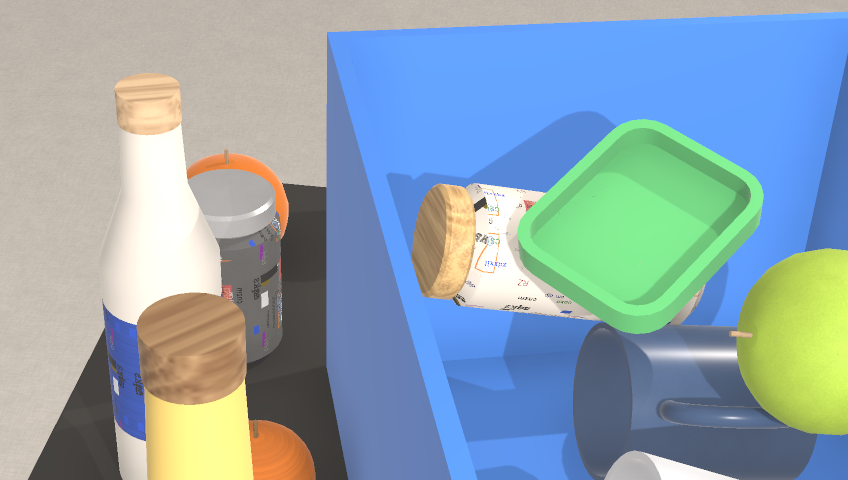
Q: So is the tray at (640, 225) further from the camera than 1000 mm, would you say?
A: no
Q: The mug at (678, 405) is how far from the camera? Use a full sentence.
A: The mug at (678, 405) sits 680 mm from the camera.
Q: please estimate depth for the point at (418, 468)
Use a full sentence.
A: In camera coordinates, the point at (418, 468) has a depth of 544 mm.
